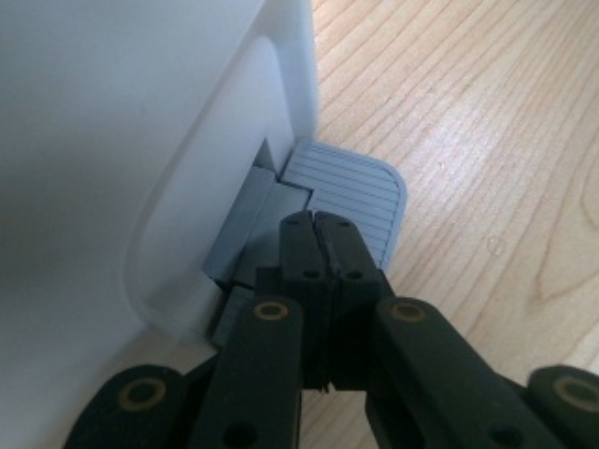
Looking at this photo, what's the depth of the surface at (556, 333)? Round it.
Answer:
11cm
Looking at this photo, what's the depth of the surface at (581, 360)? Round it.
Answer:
11cm
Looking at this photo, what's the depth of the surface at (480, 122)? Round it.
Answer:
14cm
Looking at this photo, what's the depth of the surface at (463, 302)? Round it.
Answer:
12cm
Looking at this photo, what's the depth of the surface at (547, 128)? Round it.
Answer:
14cm
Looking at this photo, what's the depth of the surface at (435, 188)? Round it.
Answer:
13cm
